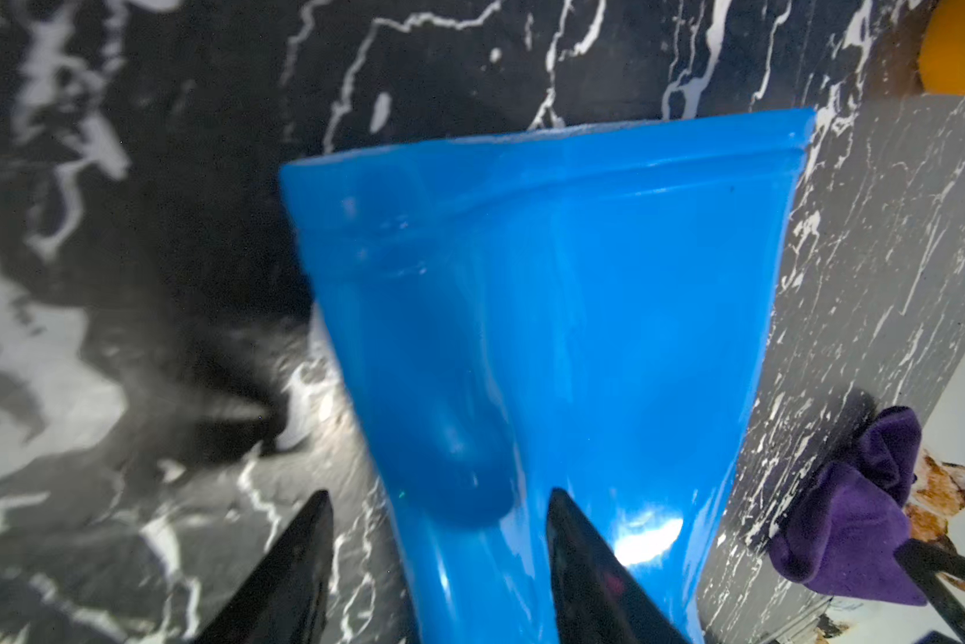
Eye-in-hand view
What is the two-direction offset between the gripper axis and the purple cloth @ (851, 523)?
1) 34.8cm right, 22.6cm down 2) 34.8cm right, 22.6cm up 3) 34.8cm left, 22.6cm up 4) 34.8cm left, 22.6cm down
1

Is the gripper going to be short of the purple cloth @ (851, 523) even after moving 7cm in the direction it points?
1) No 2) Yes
2

